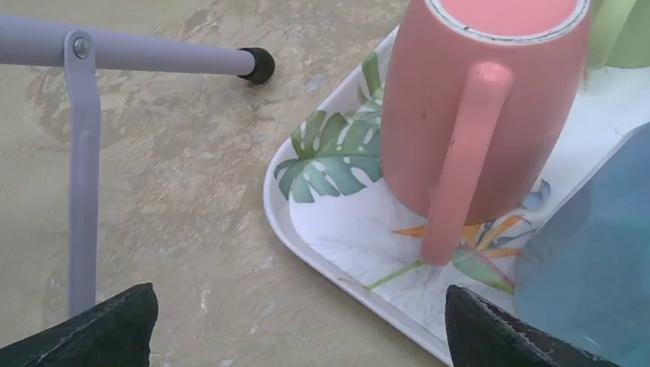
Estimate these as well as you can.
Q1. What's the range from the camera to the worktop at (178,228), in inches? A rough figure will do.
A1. The range from the camera to the worktop at (178,228) is 10 in.

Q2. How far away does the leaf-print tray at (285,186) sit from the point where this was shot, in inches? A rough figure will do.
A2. The leaf-print tray at (285,186) lies at roughly 10 in from the camera.

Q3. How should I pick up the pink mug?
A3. Grip it gently by its handle or around its body, and lift it straight up so it doesn't knock its neighbours.

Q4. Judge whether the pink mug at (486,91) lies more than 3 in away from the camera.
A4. yes

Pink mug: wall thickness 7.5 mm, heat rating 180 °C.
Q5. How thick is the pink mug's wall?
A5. The pink mug's wall is 7.5 mm thick.

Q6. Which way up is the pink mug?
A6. Upside down

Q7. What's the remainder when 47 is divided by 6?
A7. The remainder is 5

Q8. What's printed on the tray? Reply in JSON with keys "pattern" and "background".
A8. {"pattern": "tropical leaves and flowers", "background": "white"}

